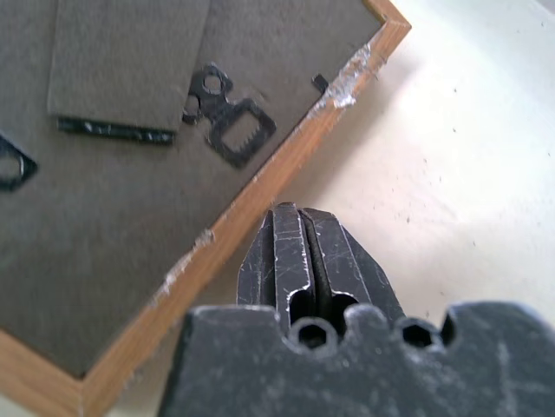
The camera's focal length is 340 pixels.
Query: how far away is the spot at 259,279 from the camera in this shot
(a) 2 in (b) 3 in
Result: b
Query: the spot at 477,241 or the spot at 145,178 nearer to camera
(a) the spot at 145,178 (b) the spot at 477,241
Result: a
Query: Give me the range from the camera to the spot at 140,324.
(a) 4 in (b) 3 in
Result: a
